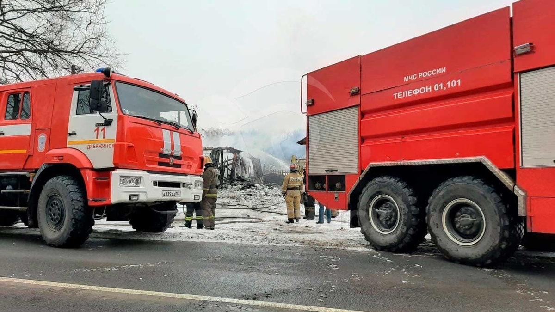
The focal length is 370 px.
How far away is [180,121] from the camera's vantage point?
273 inches

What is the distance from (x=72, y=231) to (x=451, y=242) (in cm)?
543

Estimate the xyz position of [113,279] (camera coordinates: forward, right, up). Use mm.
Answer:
(3941, -1749, -1318)

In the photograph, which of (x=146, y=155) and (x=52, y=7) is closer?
(x=146, y=155)

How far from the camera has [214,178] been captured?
8.55m

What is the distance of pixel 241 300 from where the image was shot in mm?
3193

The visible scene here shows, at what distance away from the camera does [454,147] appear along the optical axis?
4.82 metres

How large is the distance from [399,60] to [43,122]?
5956mm

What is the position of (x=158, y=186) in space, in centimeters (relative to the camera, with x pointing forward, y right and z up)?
(597, -192, -49)

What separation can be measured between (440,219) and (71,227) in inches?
210

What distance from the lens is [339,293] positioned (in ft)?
11.2

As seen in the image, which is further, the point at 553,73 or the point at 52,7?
the point at 52,7

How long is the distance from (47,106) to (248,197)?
1261 centimetres

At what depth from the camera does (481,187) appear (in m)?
4.42

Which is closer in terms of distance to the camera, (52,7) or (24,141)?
(24,141)

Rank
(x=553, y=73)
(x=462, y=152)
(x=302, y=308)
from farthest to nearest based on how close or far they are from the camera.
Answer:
1. (x=462, y=152)
2. (x=553, y=73)
3. (x=302, y=308)

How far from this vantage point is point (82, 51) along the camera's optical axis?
662 inches

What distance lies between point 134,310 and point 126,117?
347 cm

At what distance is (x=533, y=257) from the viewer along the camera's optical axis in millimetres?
5262

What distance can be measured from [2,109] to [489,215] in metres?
8.13

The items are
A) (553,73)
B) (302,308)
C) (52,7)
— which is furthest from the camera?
(52,7)

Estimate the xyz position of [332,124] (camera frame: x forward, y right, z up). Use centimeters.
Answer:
(650, 97, 56)

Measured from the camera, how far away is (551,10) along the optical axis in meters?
4.01
